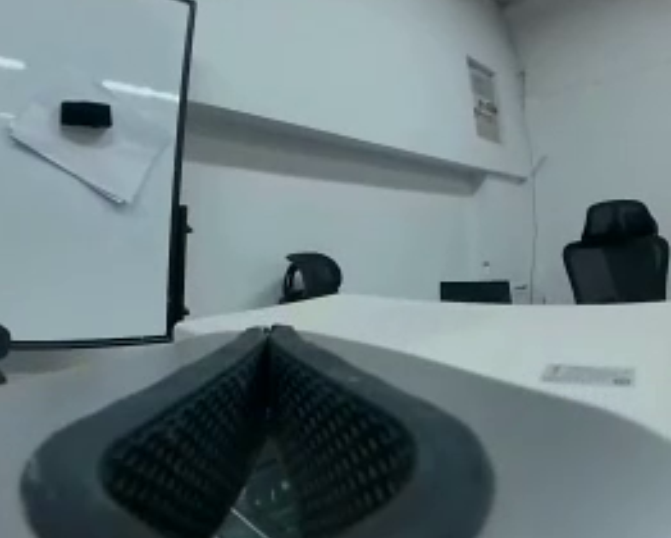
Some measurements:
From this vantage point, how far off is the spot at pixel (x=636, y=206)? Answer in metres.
1.606 m

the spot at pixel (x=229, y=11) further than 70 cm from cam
yes

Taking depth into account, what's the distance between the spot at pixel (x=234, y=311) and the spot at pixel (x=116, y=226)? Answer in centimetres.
60.1 cm

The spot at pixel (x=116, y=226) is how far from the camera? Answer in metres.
0.761 m

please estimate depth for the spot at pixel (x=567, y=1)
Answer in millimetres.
2264 mm

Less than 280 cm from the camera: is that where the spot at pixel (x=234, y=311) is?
yes

